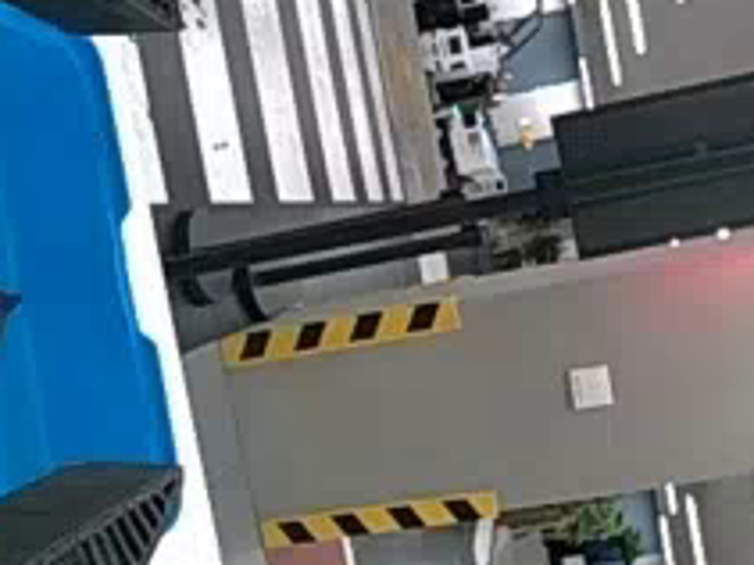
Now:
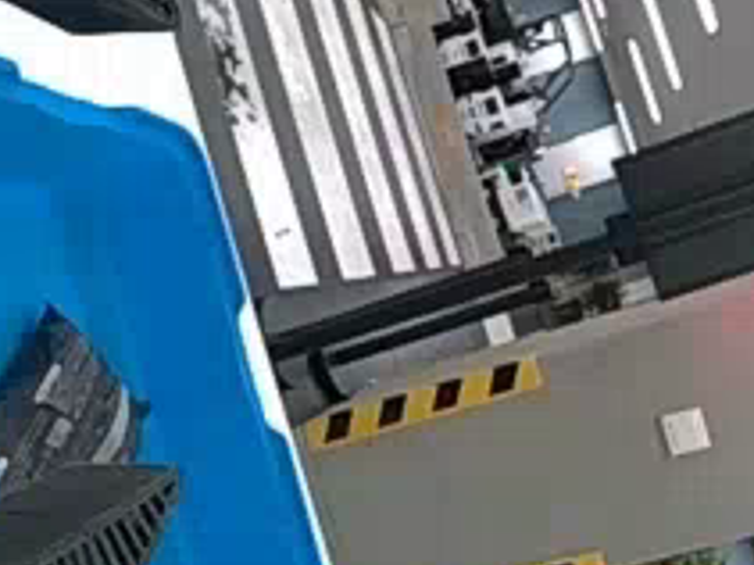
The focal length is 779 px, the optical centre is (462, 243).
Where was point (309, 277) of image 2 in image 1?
[243, 194]
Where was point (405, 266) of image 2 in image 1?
[346, 195]
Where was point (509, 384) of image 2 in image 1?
[428, 323]
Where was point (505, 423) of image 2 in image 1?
[420, 360]
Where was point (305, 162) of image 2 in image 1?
[253, 77]
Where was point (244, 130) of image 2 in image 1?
[192, 36]
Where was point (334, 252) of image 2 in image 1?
[273, 172]
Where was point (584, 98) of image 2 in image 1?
[549, 49]
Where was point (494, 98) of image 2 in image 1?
[459, 37]
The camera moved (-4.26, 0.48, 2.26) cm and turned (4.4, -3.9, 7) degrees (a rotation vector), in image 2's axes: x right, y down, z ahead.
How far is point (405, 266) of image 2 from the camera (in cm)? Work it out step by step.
In image 1: (346, 195)
Lens distortion: small
With the camera's turn undone = (346, 195) rotated by (-4.4, 3.9, -7) degrees = (398, 266)
Shift in x = 398 - 405 = -7 px, too small to triangulate
Depth ≈ 465.9 cm
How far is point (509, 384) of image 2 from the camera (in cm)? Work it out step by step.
In image 1: (428, 323)
Lens distortion: small
With the camera's turn undone = (428, 323) rotated by (-4.4, 3.9, -7) degrees = (495, 384)
Shift in x = 495 - 509 = -14 px
Pixels from centre = 495 - 462 = 33 px
Depth = (focal length * move right - pixels from centre * move ahead) / shift = (779 * (-4.26) - 33 * 2.26) / (-14) = (-3318.54 - 74.58) / (-14) = -3393.12 / (-14) = 242.4 cm
